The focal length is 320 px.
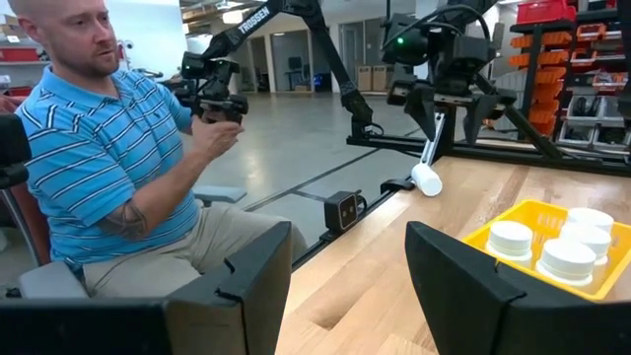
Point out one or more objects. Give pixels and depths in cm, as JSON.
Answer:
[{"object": "seated person", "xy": [117, 177], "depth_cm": 59.3}]

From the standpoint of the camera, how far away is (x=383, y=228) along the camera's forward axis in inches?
18.81

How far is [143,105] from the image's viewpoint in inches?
27.19

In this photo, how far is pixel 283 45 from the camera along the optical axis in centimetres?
574.5

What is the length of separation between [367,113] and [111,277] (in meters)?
0.735

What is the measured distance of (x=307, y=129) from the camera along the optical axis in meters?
5.065

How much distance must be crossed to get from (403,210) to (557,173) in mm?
348

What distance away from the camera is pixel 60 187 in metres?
0.547

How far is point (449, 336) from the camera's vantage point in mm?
77

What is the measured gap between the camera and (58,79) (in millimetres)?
583

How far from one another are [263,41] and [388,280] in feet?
19.994

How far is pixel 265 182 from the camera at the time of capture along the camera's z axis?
10.180 feet

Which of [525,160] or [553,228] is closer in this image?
[553,228]

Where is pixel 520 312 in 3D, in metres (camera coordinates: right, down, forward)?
(0.035, 0.023, 0.054)

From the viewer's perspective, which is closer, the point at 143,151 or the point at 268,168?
the point at 143,151

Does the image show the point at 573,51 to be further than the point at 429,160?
Yes

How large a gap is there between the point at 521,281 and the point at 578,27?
2.428 m

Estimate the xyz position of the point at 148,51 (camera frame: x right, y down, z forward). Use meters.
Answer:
(-2.409, -1.816, 4.534)
